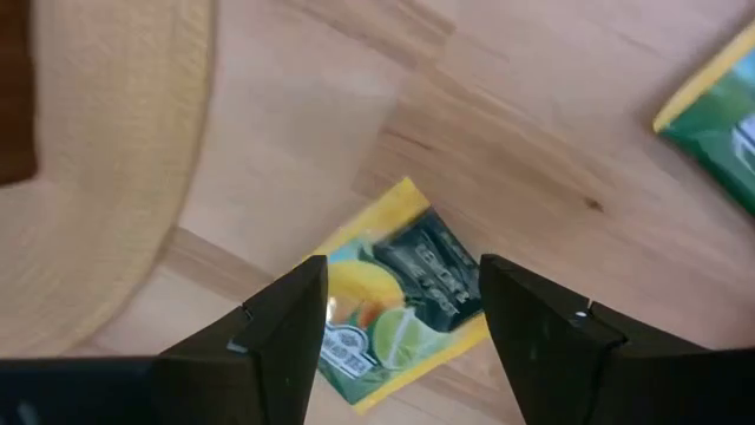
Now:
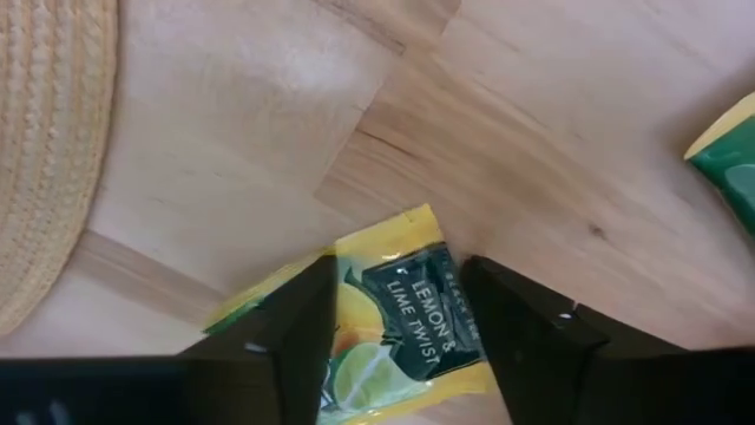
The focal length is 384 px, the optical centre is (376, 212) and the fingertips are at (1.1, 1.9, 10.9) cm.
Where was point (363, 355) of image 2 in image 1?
[392, 320]
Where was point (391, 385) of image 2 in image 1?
[424, 340]
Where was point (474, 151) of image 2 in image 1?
[478, 141]
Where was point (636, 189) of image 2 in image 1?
[621, 163]
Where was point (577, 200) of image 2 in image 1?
[572, 177]
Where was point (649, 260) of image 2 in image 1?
[647, 231]
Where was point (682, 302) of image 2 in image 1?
[686, 270]
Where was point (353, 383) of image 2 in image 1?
[390, 344]
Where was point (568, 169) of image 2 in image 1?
[558, 151]
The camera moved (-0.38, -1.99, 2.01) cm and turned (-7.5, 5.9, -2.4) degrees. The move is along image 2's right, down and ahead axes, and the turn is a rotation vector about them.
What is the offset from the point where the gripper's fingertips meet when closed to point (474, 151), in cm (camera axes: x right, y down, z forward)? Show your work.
Same point in image 1: (478, 141)
Lens distortion: small
Without the rotation = (478, 141) rotated by (7.5, -5.9, 2.4) degrees = (443, 93)
Shift in y = 93 − 151 = -58 px
Pixels from centre = 93 − 212 = -119 px
Depth = (focal length × move down − pixels from centre × move ahead) ÷ shift = (384 × (-1.99) − (-119) × 2.01) ÷ (-58) = (-764.16 − (-239.19)) ÷ (-58) = -524.97 ÷ (-58) = 9.1 cm
Right of the camera = (x − centre x) × depth ÷ focal length = (474 − 376) × 9.1 ÷ 384 = 2.3 cm
Down from the camera = (y − centre y) × depth ÷ focal length = (151 − 212) × 9.1 ÷ 384 = -1.4 cm
Offset = (right, down, depth) − fingertips = (2.3, -1.4, 9.1) − (1.1, 1.9, 10.9) = (1.2, -3.3, -1.8) cm
Between the fingers? no
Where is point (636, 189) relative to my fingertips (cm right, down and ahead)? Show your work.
Same point in image 1: (621, 163)
Lens distortion: small
Without the rotation = (621, 163) rotated by (7.5, -5.9, 2.4) degrees = (576, 124)
Shift in y = 124 − 189 = -65 px
Pixels from centre = 124 − 212 = -88 px
Depth = (focal length × move down − pixels from centre × move ahead) ÷ shift = (384 × (-1.99) − (-88) × 2.01) ÷ (-65) = (-764.16 − (-176.88)) ÷ (-65) = -587.28 ÷ (-65) = 9.0 cm
Right of the camera = (x − centre x) × depth ÷ focal length = (636 − 376) × 9.0 ÷ 384 = 6.1 cm
Down from the camera = (y − centre y) × depth ÷ focal length = (189 − 212) × 9.0 ÷ 384 = -0.5 cm
Offset = (right, down, depth) − fingertips = (6.1, -0.5, 9.0) − (1.1, 1.9, 10.9) = (5.0, -2.4, -1.9) cm
Between the fingers? no
